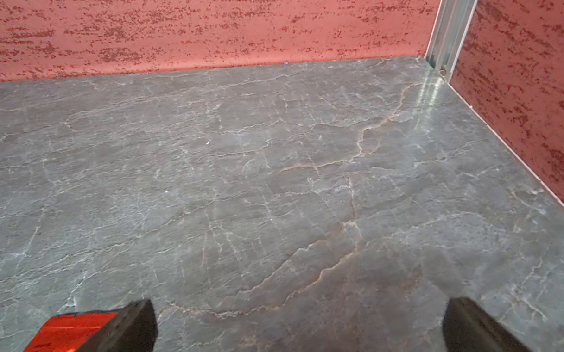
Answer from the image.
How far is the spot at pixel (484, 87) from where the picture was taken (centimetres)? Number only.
39.3
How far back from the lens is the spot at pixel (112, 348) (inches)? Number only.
3.3
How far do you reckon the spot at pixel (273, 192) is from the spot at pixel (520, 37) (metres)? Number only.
0.327
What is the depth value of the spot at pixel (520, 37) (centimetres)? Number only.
33.1
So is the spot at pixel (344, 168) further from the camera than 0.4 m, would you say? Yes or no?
No
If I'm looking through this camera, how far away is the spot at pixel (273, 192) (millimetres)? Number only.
273
